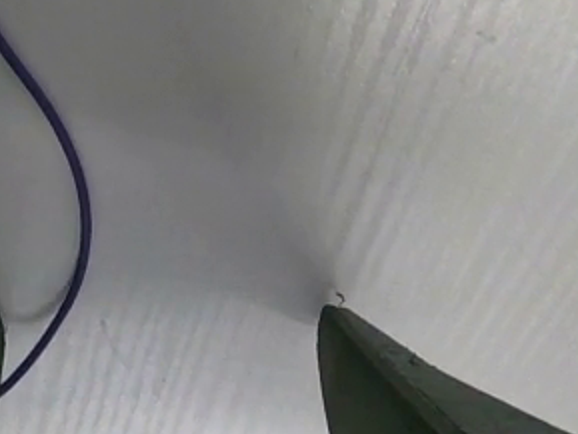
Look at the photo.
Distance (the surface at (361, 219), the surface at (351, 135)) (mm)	17
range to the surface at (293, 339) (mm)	158
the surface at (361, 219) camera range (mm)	148
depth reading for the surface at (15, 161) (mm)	131
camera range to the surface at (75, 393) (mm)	156
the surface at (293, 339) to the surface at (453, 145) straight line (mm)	48
